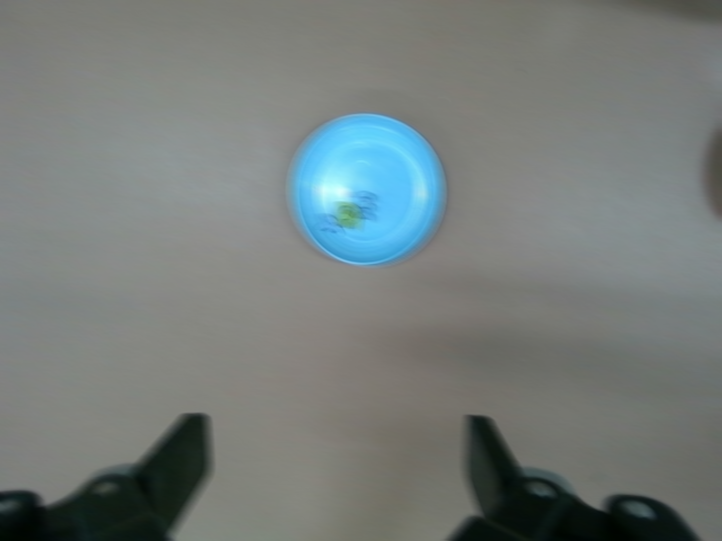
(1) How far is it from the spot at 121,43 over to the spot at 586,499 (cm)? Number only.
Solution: 93.4
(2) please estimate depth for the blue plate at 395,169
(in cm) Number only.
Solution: 59.5
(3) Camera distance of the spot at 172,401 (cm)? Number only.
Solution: 64.0
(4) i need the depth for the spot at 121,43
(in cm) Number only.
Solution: 58.3
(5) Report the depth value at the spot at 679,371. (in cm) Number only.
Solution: 63.5
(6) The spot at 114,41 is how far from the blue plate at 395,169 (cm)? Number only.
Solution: 41.5
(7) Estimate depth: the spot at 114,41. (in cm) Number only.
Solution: 58.2
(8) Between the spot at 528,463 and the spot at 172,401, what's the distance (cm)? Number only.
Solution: 53.8
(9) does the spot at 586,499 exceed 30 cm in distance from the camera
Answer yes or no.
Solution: yes
